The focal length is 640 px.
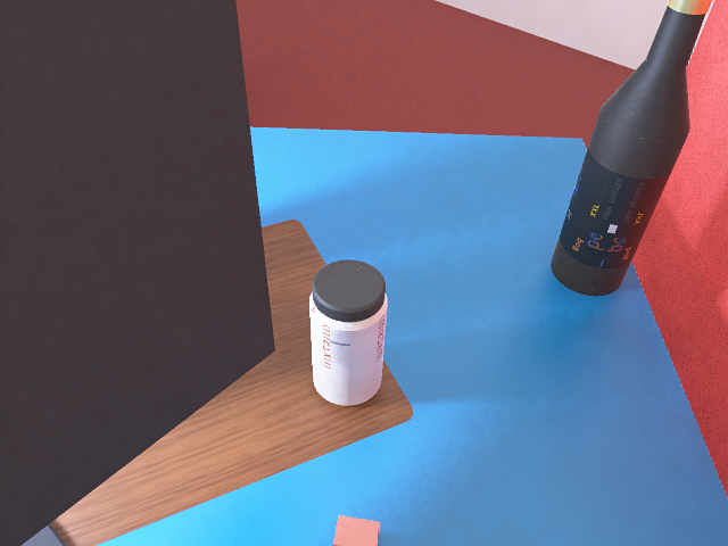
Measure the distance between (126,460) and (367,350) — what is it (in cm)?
19.2

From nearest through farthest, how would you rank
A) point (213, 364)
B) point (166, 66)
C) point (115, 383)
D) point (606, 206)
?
point (166, 66) → point (115, 383) → point (213, 364) → point (606, 206)

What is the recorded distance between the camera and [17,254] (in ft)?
0.909

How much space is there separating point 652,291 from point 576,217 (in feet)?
1.116

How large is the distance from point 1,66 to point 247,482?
0.366m

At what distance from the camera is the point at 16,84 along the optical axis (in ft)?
0.791

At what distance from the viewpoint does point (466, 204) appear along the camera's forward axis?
30.09 inches

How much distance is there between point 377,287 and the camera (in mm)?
486

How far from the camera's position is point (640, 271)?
36.43 inches

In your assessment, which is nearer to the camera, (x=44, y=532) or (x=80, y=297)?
(x=80, y=297)

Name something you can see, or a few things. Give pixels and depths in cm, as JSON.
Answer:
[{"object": "jar", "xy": [348, 331], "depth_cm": 48.1}, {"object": "bottle", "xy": [629, 159], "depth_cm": 54.7}]

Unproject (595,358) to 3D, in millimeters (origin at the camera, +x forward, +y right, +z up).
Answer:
(603, 219, -81)

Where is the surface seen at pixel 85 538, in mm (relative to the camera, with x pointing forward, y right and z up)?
(470, -205, -196)

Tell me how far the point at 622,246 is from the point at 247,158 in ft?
1.338

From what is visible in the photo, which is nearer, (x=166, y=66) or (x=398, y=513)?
(x=166, y=66)

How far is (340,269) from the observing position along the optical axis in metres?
0.499

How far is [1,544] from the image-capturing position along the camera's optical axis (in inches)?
14.21

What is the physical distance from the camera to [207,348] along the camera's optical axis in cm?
41.5
